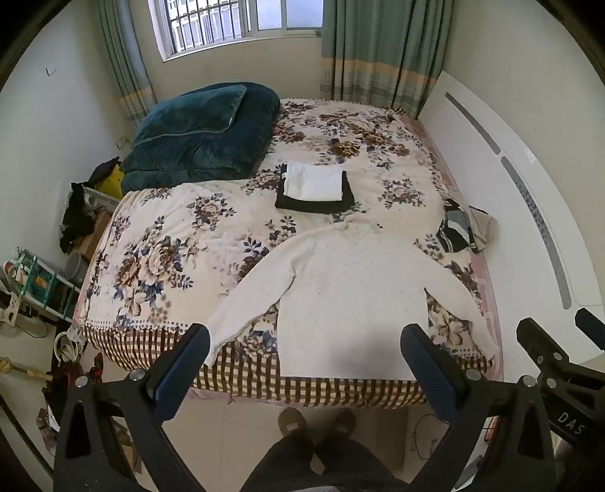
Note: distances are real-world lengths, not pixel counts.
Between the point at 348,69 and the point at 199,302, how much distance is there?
167.6cm

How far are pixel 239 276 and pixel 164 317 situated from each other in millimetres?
297

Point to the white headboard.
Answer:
(509, 211)

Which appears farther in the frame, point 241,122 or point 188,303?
point 241,122

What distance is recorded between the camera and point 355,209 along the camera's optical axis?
866mm

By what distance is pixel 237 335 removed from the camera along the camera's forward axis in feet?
2.049

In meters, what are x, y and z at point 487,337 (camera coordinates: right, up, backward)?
(0.649, -0.286, -0.591)

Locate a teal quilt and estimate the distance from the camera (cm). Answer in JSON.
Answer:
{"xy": [200, 133], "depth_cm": 92.5}

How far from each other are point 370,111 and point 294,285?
4.203ft

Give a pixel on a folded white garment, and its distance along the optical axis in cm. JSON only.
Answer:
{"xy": [314, 181], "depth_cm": 85.6}

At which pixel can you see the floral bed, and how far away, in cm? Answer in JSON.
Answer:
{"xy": [159, 241], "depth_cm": 79.4}

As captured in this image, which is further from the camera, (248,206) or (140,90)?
(140,90)

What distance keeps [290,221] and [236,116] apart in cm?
64.0

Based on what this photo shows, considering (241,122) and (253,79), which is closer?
(241,122)

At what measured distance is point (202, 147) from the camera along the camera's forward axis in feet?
2.938

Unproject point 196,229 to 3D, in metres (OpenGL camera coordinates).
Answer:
(-0.413, 0.102, -0.823)

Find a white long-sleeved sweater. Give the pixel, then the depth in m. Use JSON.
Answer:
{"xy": [351, 298], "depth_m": 0.683}

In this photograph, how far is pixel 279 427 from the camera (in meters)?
0.846

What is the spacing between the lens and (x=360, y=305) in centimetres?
67.2

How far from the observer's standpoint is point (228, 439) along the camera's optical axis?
80.2 cm

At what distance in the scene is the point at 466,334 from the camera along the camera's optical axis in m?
0.618

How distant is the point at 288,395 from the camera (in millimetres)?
556

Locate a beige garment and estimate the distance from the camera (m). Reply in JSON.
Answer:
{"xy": [481, 228], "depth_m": 0.769}
